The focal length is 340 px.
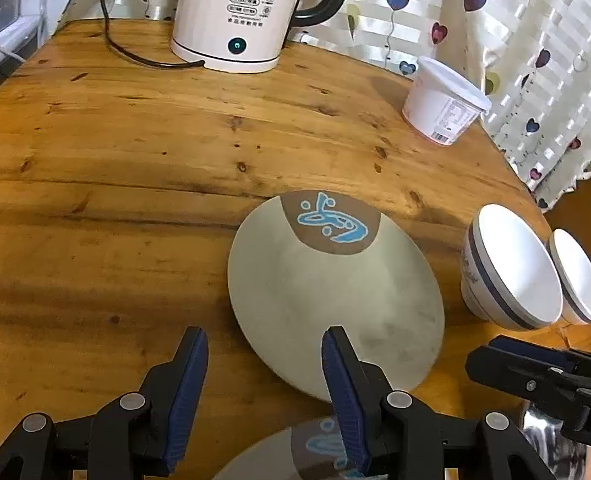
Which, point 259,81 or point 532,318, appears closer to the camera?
point 532,318

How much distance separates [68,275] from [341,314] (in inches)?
6.58

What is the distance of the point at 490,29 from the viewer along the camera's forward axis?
0.454 metres

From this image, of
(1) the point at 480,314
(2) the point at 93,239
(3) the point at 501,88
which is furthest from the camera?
(3) the point at 501,88

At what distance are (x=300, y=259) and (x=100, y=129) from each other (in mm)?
197

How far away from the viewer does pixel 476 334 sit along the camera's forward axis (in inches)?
9.70

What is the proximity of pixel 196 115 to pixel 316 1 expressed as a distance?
30.9 centimetres

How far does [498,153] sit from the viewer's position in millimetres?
531

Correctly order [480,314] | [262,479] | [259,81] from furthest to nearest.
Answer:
[259,81], [480,314], [262,479]

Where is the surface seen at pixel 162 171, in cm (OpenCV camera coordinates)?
(-9.8, -5.1, 23.4)

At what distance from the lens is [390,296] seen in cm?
22.4

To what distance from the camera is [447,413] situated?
195 mm

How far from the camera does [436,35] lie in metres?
0.553

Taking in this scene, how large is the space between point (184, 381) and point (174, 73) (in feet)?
1.124

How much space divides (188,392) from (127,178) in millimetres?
183

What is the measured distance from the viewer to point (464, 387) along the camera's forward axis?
0.694 feet

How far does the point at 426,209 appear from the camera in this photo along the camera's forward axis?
0.319m

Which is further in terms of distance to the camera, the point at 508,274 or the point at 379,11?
the point at 379,11

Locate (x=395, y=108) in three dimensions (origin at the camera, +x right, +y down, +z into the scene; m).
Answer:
(0.148, -0.191, 0.452)

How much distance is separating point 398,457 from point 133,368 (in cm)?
13.9

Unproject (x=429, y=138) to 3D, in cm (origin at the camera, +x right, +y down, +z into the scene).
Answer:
(18.4, -13.8, 42.1)

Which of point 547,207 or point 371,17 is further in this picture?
point 547,207

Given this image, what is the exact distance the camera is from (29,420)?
5.6 cm
